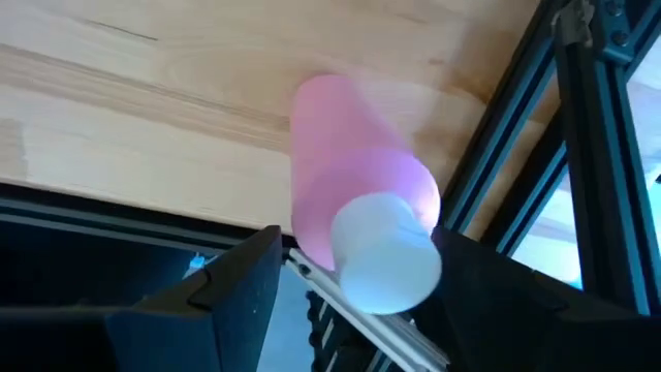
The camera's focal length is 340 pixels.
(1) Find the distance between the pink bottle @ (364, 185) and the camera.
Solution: about 102 millimetres
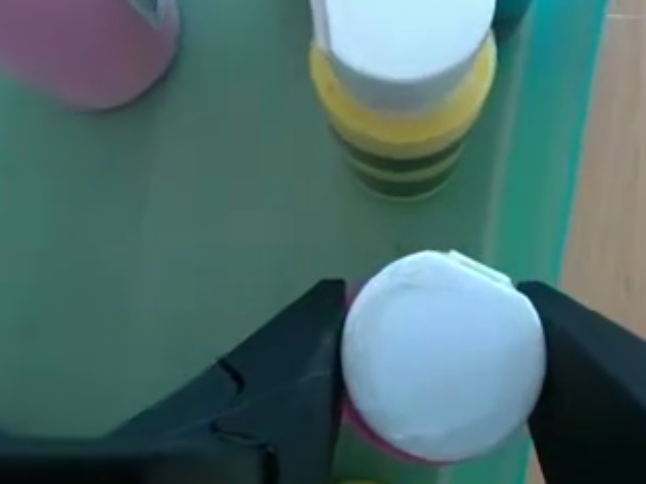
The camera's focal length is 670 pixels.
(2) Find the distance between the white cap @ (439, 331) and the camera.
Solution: about 87 millimetres
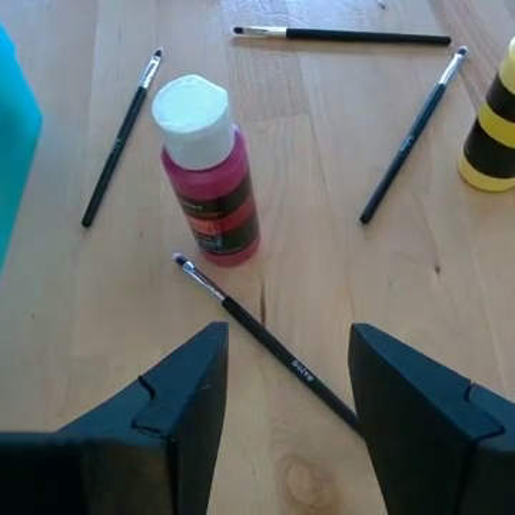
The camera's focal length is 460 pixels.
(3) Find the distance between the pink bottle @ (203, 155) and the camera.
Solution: about 166 millimetres
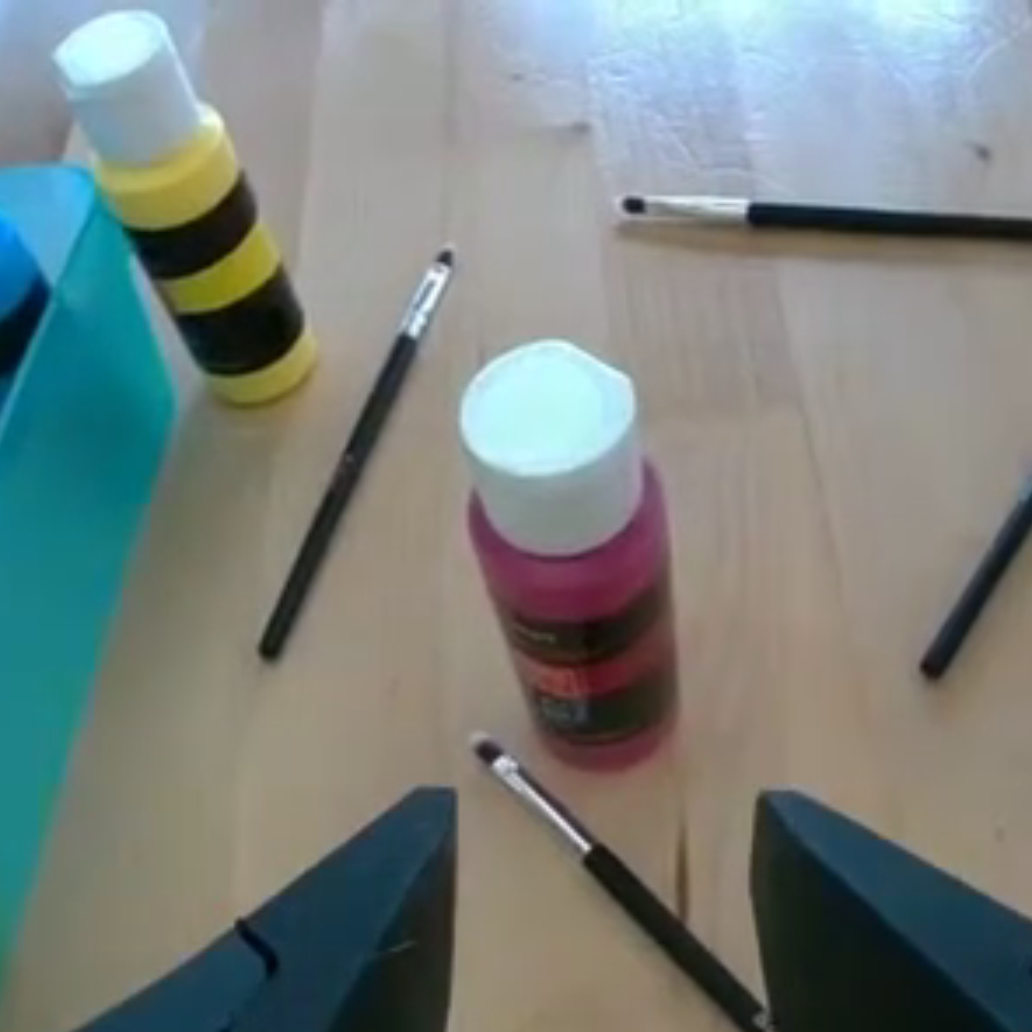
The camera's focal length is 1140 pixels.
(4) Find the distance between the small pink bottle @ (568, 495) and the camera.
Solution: about 169 millimetres
